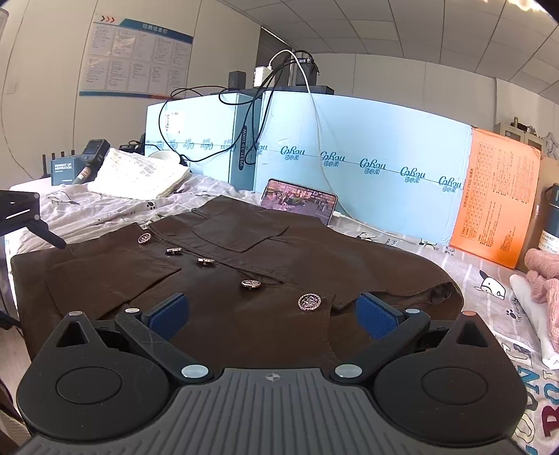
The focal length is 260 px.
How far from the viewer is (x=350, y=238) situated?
0.387 metres

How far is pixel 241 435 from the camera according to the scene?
0.115 feet

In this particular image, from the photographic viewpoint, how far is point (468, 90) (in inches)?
103.34

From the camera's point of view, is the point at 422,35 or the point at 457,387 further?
the point at 422,35

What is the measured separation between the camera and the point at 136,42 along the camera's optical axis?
1.672 meters

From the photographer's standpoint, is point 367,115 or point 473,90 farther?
point 473,90

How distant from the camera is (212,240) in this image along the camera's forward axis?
1.184ft

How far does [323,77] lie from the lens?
149.79 inches

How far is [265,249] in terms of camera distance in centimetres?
34.3

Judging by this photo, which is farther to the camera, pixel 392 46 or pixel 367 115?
pixel 392 46

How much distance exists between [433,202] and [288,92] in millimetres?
391

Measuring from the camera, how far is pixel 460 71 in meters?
2.597

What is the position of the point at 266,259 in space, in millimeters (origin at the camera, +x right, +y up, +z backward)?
(-6, -31, -312)

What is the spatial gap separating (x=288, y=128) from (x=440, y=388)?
1.854 ft

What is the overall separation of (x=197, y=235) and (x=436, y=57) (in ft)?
13.832

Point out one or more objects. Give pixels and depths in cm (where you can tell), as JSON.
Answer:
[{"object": "lit phone", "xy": [299, 203], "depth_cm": 54.4}, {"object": "patterned sheet", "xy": [489, 280], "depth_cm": 30.5}, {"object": "orange box", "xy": [496, 196]}, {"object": "white cloth", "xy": [531, 315]}, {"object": "top button", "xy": [309, 302], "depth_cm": 22.9}, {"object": "white folded blanket", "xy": [140, 175], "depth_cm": 61.2}]

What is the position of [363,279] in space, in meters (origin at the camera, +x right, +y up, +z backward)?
(0.105, -0.053, -0.281)

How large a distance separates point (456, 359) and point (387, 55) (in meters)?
4.555
